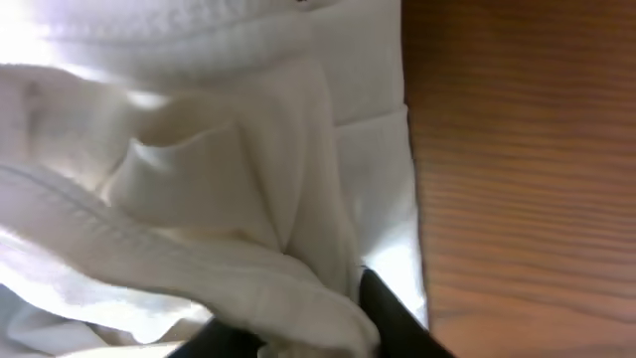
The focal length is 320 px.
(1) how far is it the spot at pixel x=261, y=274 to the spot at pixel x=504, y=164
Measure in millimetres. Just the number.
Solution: 103
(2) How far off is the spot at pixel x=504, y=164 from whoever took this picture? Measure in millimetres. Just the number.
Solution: 126
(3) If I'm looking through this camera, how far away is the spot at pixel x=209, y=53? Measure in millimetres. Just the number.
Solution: 108
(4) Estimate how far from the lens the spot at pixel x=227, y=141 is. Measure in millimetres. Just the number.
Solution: 110
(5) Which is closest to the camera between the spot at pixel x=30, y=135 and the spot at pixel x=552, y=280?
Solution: spot at pixel x=30, y=135
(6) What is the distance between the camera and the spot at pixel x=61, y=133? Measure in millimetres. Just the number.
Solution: 126
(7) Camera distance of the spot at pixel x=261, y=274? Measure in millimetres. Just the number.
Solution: 81
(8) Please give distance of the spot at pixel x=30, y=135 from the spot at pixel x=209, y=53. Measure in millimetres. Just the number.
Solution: 85
